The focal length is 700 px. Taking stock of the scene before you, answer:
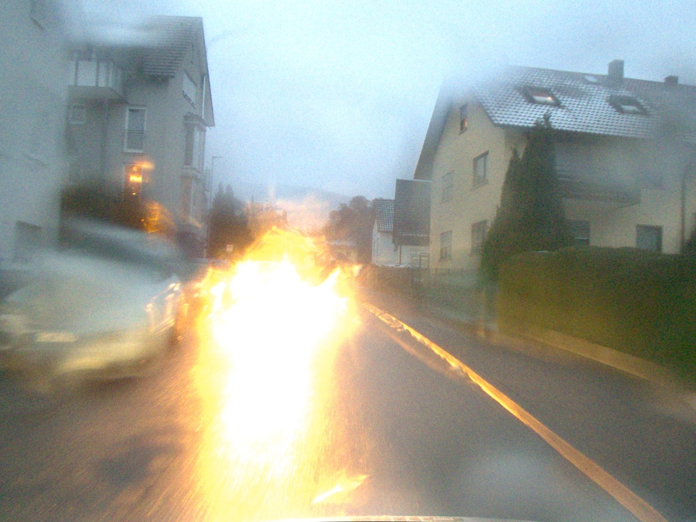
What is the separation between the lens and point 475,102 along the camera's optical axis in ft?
104

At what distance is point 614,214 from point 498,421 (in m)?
23.6

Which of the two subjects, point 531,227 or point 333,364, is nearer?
point 333,364

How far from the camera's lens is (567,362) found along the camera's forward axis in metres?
10.6

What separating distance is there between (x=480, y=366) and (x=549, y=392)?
1950 millimetres

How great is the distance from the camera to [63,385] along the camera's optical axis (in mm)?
8921

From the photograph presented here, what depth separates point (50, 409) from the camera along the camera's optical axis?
7.33 metres

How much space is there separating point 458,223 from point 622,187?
7942 millimetres

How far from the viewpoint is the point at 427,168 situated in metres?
37.7

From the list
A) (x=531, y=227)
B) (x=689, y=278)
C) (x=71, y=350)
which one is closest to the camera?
(x=689, y=278)

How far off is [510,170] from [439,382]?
15.0 meters

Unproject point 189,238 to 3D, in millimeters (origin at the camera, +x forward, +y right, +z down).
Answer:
(39410, -8826, -1202)

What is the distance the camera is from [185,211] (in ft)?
128

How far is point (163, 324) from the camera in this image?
1112 centimetres

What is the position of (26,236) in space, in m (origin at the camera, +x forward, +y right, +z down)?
(16.34, -7.35, -0.53)

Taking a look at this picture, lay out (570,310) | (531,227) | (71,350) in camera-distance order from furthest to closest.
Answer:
1. (531,227)
2. (570,310)
3. (71,350)

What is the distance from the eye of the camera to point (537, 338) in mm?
14006

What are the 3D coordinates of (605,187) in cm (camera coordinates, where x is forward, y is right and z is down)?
(2843, 1055, -286)

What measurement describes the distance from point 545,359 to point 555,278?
2.56m

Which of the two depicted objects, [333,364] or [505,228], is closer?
[333,364]

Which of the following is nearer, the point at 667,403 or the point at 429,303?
the point at 667,403

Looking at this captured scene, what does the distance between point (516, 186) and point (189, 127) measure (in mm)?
22122

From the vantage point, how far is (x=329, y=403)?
777 cm
